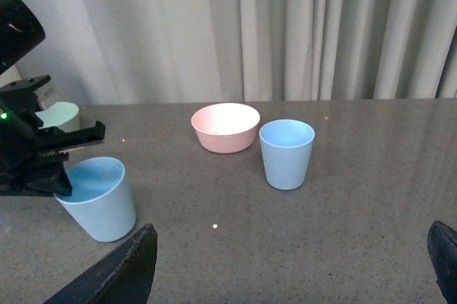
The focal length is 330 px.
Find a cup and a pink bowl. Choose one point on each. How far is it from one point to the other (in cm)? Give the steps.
Cup: pixel (286, 139), depth ≈ 49.3 cm
Pink bowl: pixel (224, 127), depth ≈ 62.5 cm
Gap across the image ≈ 11.3 cm
Depth gap = 62.5 − 49.3 = 13.2 cm
Straight-line distance = √(gap across the image² + depth gap²) = √(11.3² + 13.2²) = 17.4 cm
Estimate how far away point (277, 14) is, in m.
0.642
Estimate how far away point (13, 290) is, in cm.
34.2
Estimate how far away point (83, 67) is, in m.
0.690
